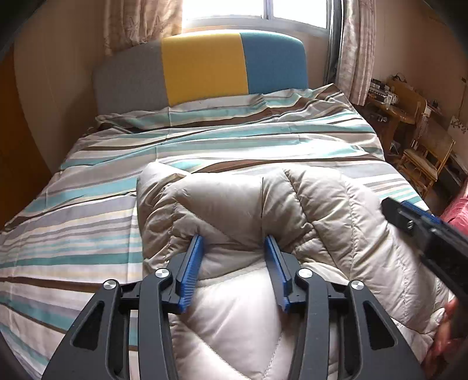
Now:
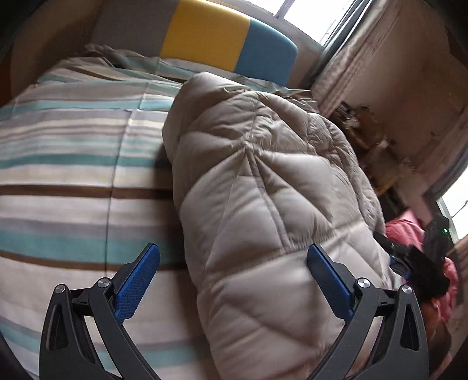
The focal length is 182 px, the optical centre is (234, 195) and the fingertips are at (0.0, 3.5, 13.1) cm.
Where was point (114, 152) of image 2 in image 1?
[126, 249]
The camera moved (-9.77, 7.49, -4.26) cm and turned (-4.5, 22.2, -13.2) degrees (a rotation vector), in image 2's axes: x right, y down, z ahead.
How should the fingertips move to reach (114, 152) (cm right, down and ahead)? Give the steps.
In image 1: (126, 249)
Lens distortion: too large to triangulate
Estimated depth ≈ 19.7 cm
Right of the camera ≈ -15.9 cm
Down from the camera ≈ -5.8 cm
Offset = (right, down, depth) − fingertips = (-15.9, -5.8, 19.7) − (0.0, 3.5, 13.1) = (-15.9, -9.3, 6.6) cm
Between the fingers? no
